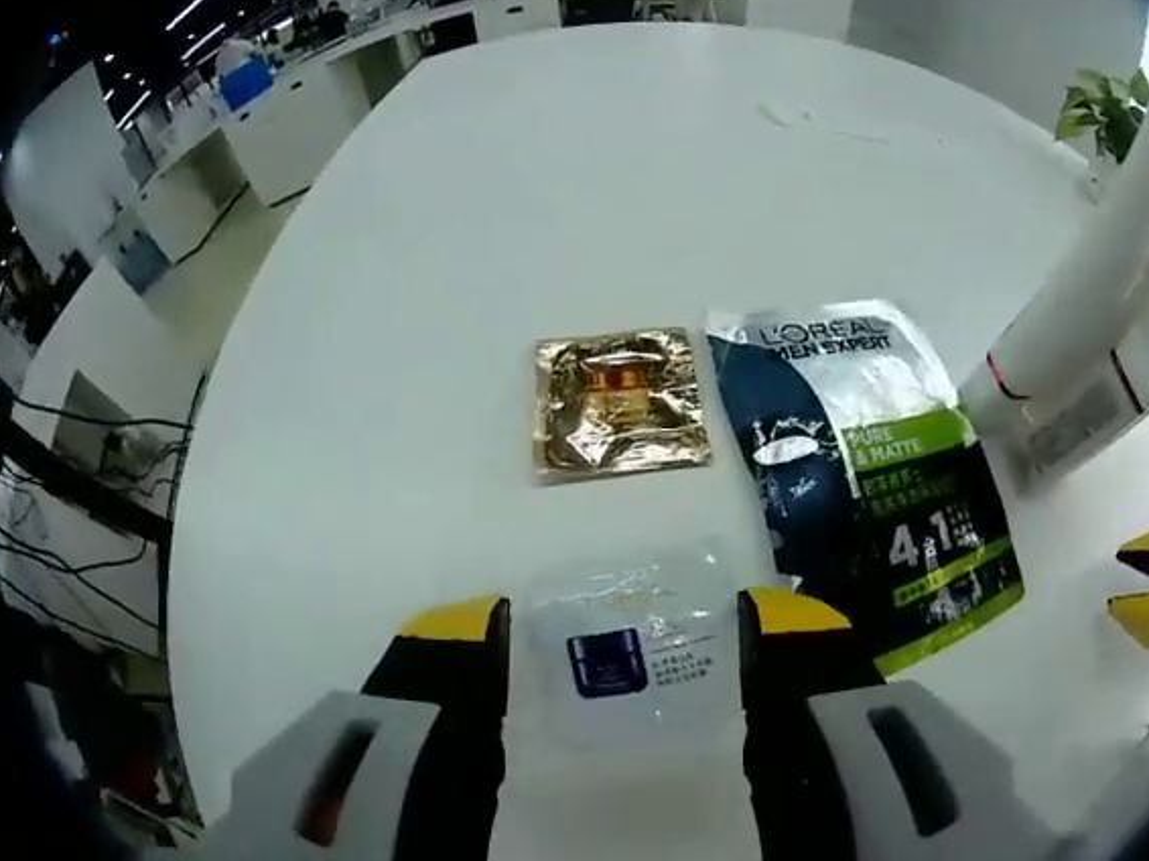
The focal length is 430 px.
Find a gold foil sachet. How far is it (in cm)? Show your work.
Pixel: (620, 403)
Endpoints: (537, 412), (699, 394)
Size in the image = sqrt((699 - 537)^2 + (412 - 394)^2) = 163 px
Actual size: about 6.2 cm
Distance from the camera = focal length * actual size / size in the image = 430 * 6.2 / 163 = 16.4 cm
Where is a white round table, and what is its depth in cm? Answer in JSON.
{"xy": [557, 175], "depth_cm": 25.1}
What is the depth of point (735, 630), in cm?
12.0
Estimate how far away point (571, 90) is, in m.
0.346
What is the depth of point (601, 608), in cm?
12.6
